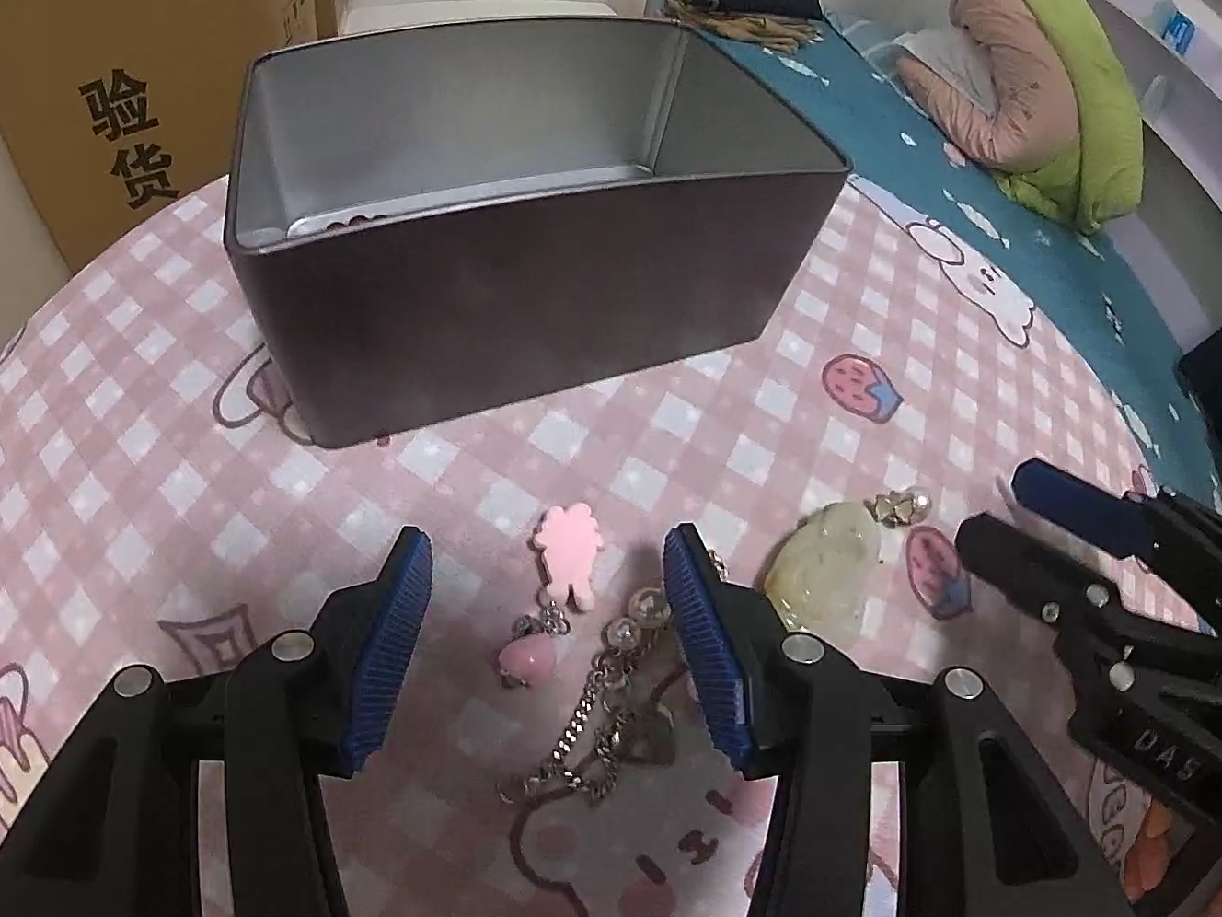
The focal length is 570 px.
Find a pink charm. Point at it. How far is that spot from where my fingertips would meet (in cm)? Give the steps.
Where the fingertips would meet: at (552, 545), depth ≈ 13.1 cm
Pink charm: at (567, 538), depth ≈ 13.1 cm
Forward = object depth - fingertip depth = 13.1 - 13.1 = 0.0 cm
Right of the fingertips ≈ 0.4 cm
Down from the fingertips ≈ -0.2 cm
Straight-line distance = √(forward² + right² + down²) = √(0.0² + 0.4² + (-0.2)²) = 0.4 cm
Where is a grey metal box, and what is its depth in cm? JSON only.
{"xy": [475, 214], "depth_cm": 9.4}
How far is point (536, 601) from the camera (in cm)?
12.4
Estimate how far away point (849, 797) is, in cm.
4.6
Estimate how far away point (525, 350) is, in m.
0.134
